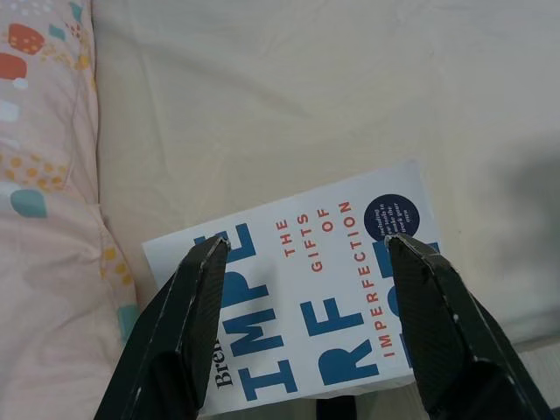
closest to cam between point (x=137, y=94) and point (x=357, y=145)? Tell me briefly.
The closer one is point (x=357, y=145).

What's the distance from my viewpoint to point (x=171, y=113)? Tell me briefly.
About 355 millimetres from the camera.

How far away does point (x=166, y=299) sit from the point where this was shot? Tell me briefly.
I'd say 78 millimetres.

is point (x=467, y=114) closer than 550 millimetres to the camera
Yes.

